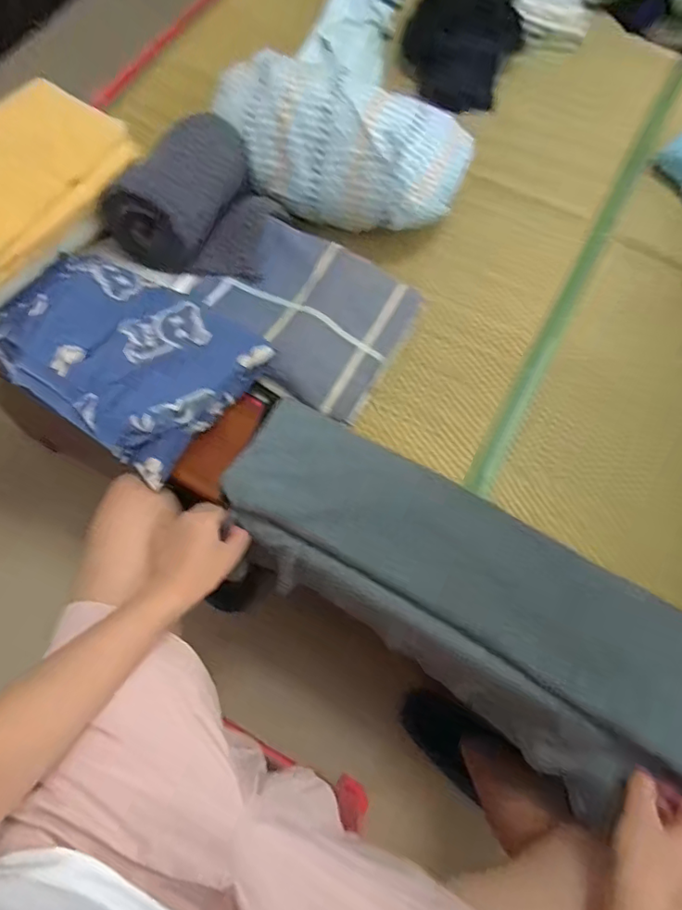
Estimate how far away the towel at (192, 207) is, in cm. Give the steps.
Edges: (137, 161), (257, 281)
True size: about 21.0 cm
Size in the image = sqrt((257 - 137)^2 + (281 - 161)^2) = 170 px
Focal length: about 560 px
Distance from the camera = focal length * true size / size in the image = 560 * 21.0 / 170 = 69.2 cm
